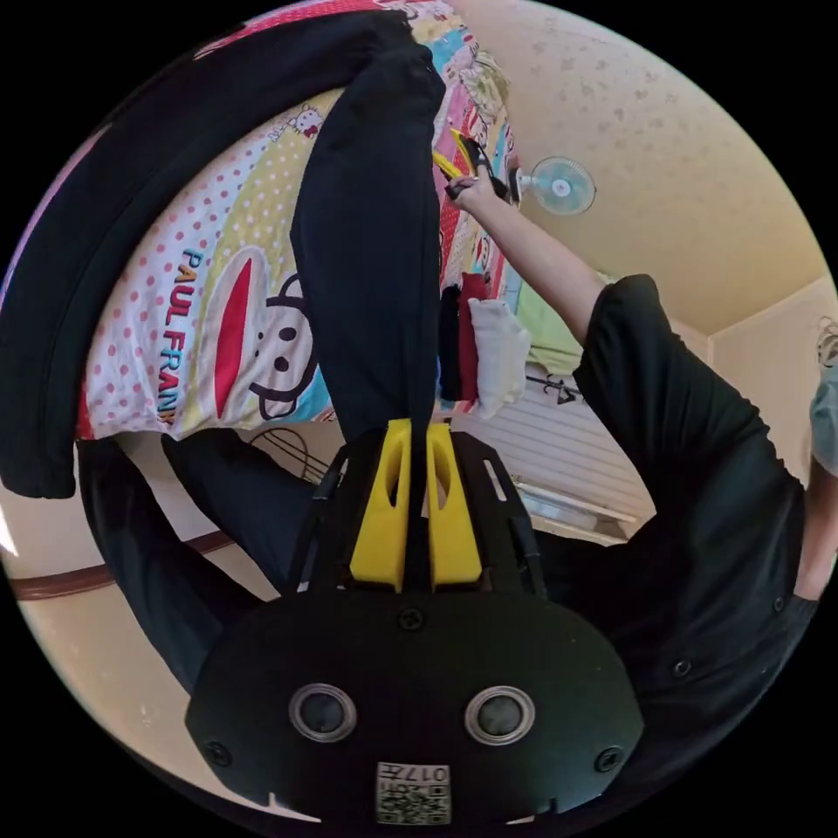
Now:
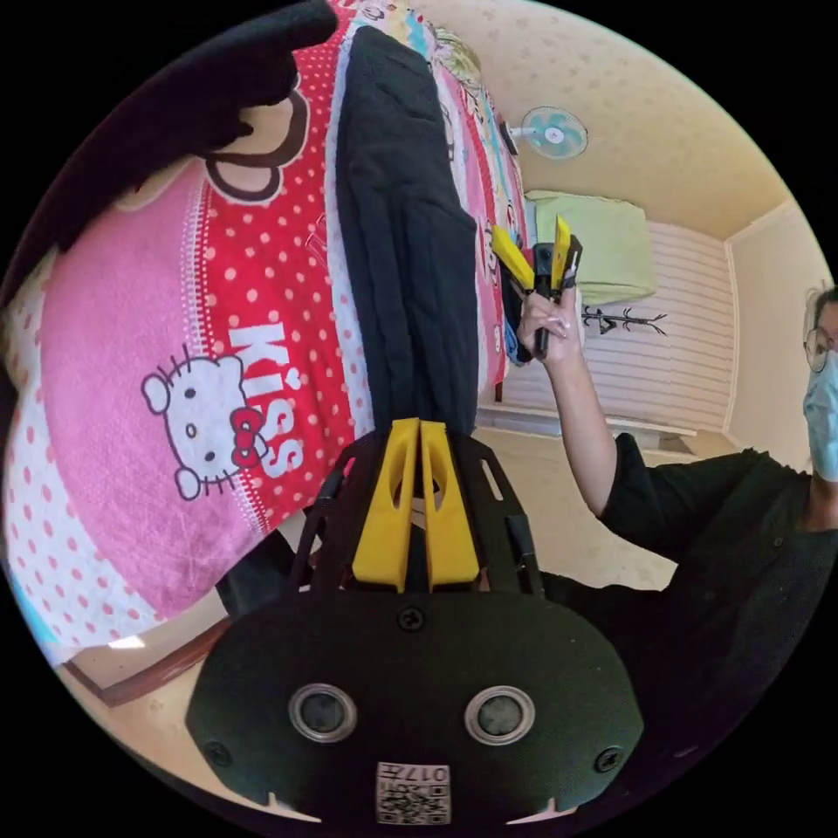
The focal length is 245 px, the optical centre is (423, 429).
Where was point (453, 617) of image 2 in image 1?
on the gripper
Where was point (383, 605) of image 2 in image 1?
on the gripper
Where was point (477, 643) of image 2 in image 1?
on the gripper
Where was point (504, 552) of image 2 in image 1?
on the gripper
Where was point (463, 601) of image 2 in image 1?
on the gripper
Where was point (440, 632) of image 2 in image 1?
on the gripper
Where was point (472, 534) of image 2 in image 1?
on the gripper
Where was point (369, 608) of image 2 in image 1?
on the gripper
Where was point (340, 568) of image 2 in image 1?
on the gripper
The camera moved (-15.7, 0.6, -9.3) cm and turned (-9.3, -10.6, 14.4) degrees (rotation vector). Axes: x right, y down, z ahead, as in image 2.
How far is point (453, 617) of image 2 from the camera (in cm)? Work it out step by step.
Match in image 1: it moves with the camera, so can't triangulate
Estimated depth: about 4.6 cm
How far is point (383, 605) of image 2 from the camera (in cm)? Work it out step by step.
Match in image 1: it moves with the camera, so can't triangulate
Estimated depth: about 4.8 cm
